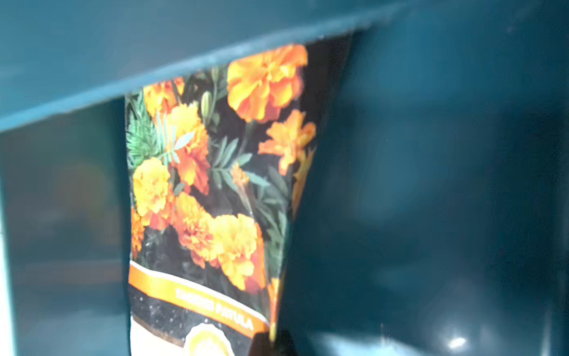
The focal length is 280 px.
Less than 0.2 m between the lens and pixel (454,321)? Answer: yes
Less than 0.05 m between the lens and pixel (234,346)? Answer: no
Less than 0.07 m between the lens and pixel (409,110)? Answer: no
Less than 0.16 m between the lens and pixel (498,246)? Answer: yes
